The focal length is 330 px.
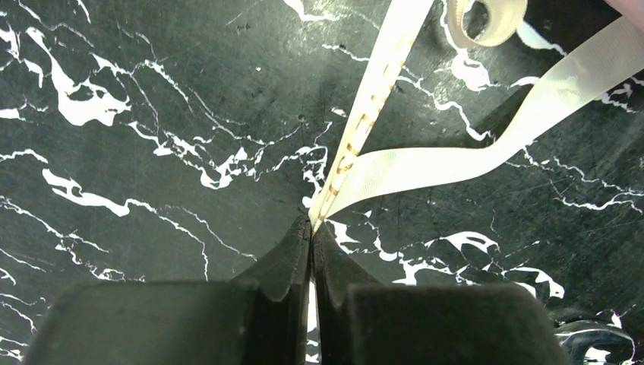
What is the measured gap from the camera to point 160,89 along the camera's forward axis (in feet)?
0.54

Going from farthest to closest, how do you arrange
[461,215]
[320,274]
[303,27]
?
[461,215] → [303,27] → [320,274]

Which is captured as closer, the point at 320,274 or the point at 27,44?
the point at 320,274

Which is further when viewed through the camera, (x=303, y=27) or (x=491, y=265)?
(x=491, y=265)

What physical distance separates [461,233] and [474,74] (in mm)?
83

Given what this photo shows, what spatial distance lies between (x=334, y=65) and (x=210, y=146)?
7.6 cm

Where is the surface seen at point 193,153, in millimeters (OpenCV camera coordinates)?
(-65, -17, 175)

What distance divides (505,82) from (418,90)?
0.04m

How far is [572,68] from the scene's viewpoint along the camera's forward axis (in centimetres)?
14.8

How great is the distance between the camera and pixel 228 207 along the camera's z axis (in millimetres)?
184

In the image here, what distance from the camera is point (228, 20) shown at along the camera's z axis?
5.99 inches

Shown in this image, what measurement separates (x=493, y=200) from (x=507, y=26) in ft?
0.27

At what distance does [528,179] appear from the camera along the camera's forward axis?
0.546 ft

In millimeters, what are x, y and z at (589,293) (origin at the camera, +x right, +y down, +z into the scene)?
(156, 62, 185)

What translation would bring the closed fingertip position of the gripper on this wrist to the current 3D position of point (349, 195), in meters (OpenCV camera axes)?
(0.020, -0.013, 0.025)

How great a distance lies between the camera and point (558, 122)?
0.16 m

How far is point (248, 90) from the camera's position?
16.2 cm

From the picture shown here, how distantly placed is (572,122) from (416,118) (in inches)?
2.91

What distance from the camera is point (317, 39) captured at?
15.2cm

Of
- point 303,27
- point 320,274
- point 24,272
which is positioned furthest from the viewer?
point 24,272

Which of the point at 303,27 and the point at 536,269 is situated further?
the point at 536,269

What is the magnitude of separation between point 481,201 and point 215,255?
0.500ft

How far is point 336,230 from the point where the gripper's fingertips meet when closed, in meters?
0.04

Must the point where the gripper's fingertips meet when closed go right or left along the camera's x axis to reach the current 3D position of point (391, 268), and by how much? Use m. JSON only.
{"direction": "right", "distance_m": 0.046}

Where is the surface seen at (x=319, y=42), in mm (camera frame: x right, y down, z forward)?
(2, -67, 153)

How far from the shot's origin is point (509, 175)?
166 mm

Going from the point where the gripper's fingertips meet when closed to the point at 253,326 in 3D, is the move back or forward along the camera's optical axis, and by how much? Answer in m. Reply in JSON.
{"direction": "back", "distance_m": 0.109}
